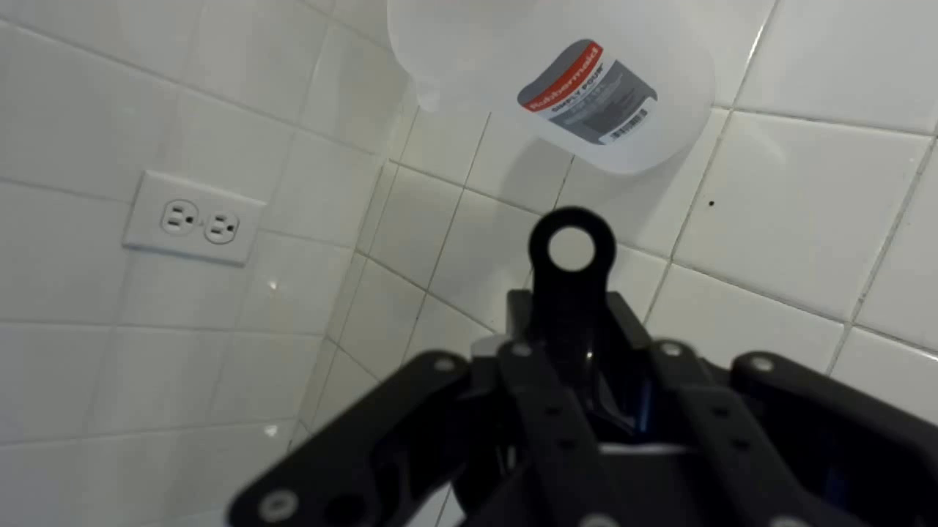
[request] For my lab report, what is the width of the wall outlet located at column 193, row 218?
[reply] About 6.8 centimetres
